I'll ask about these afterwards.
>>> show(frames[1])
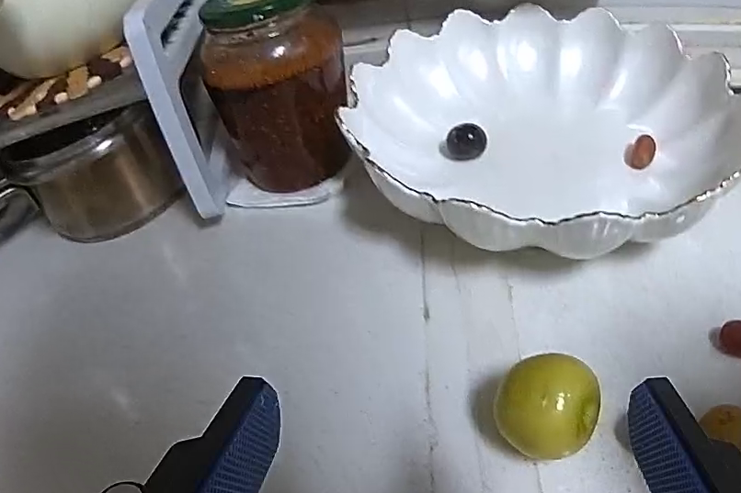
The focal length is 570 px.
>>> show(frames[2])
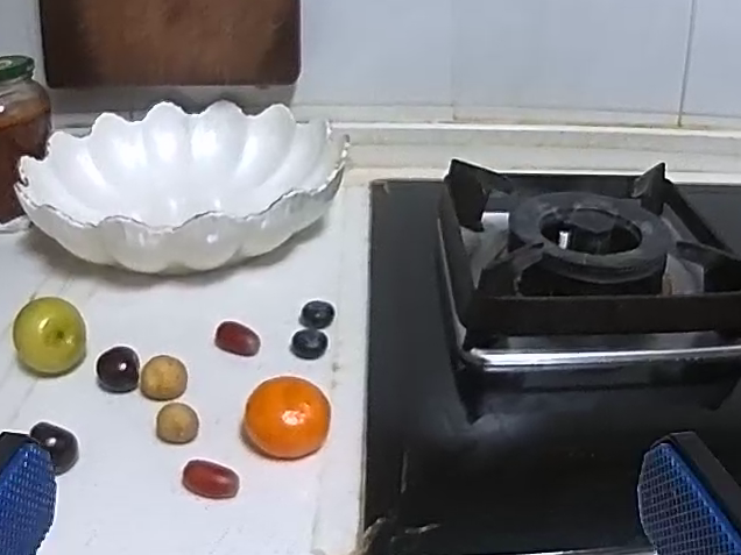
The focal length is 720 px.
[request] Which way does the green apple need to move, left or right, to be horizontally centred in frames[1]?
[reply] Left
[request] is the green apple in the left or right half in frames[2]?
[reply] Left
